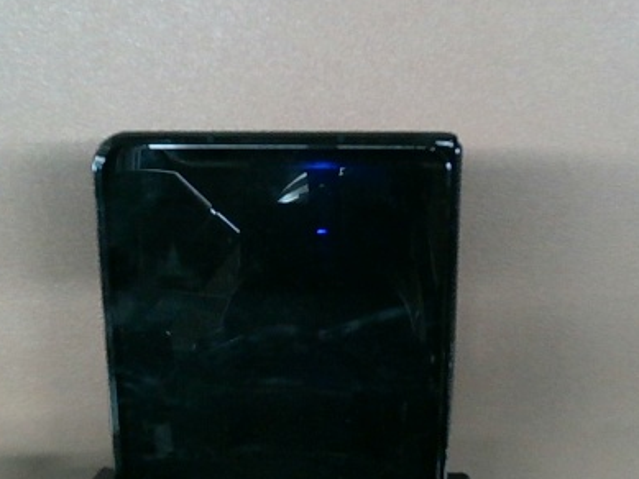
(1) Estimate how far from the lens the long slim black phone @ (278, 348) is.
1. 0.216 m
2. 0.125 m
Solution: 2
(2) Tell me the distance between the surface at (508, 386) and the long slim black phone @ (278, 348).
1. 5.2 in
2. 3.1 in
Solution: 2
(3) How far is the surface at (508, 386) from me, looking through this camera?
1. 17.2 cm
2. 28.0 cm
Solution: 1
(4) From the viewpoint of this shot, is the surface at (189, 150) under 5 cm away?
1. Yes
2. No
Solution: 2
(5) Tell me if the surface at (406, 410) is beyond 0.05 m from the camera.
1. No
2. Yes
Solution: 2
